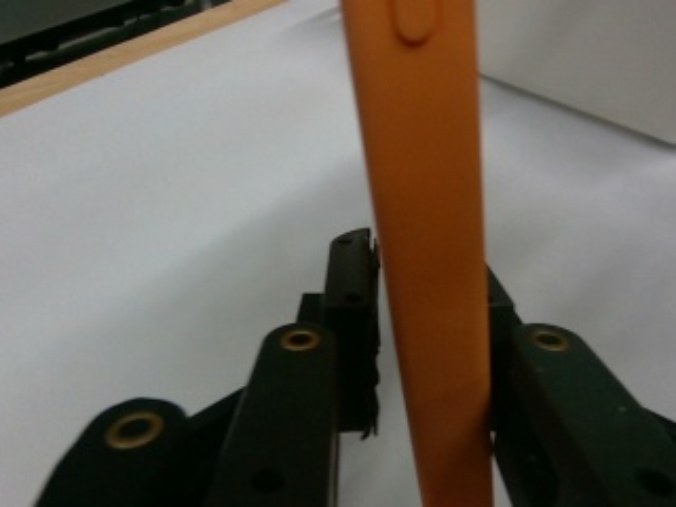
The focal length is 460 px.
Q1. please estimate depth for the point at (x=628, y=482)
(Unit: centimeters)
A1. The camera is 4.7 cm from the point at (x=628, y=482).

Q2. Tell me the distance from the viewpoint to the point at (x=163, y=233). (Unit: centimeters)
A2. 23.7 cm.

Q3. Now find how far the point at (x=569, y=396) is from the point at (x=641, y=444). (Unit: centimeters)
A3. Just about 1.0 cm.

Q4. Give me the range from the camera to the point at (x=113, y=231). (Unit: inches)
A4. 9.5 in, roughly.

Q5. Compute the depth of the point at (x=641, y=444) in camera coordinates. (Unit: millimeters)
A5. 52 mm, roughly.

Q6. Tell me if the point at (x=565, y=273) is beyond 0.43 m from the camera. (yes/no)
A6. no

